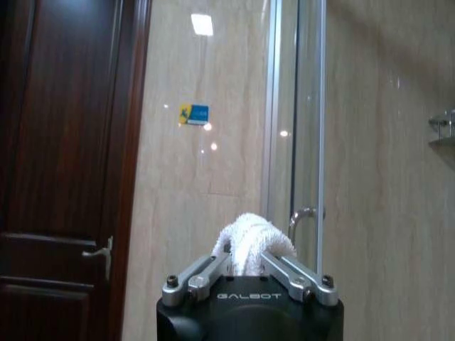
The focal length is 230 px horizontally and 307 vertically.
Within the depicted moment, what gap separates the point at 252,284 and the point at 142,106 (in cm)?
93.8

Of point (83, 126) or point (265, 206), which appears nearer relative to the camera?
point (265, 206)

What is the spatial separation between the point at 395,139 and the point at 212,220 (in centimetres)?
76.8

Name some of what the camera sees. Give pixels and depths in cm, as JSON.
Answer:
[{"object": "towel", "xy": [248, 241], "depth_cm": 16.3}, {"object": "glossy wall tiles", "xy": [202, 26], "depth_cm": 97.9}]

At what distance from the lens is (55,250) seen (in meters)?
1.00

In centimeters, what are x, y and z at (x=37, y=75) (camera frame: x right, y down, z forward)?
(-91.8, -35.2, 108.2)

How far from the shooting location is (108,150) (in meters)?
1.04

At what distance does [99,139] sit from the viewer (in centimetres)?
104.6

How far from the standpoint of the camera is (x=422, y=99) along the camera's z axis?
92.4cm

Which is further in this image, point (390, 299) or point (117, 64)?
point (117, 64)

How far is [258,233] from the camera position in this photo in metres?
0.17

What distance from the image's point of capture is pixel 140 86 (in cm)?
95.1

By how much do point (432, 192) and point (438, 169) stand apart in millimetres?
73

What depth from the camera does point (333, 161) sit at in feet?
2.99

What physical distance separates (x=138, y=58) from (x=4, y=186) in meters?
0.76

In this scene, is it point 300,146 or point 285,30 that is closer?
point 300,146

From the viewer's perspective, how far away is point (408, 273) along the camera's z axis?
2.824 feet

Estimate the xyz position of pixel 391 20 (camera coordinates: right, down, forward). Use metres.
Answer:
(0.677, -0.487, 0.962)
